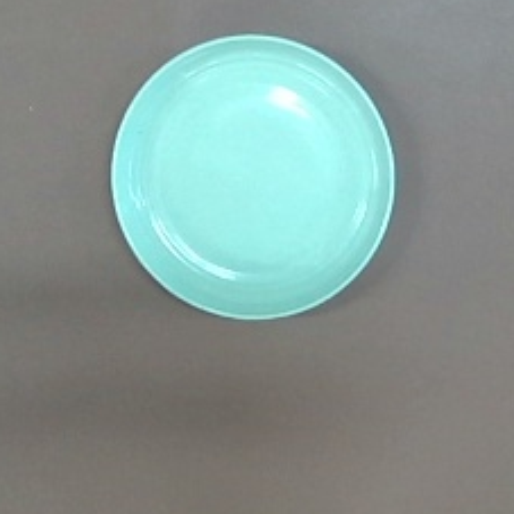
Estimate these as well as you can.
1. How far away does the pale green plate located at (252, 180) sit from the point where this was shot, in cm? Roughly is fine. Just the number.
63
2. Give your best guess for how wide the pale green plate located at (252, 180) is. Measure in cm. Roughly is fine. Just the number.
20
